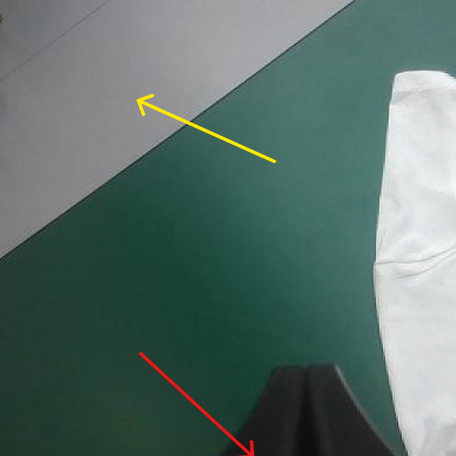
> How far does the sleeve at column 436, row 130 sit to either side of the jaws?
right by 0.117 meters
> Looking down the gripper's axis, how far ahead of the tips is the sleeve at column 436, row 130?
0.400 meters
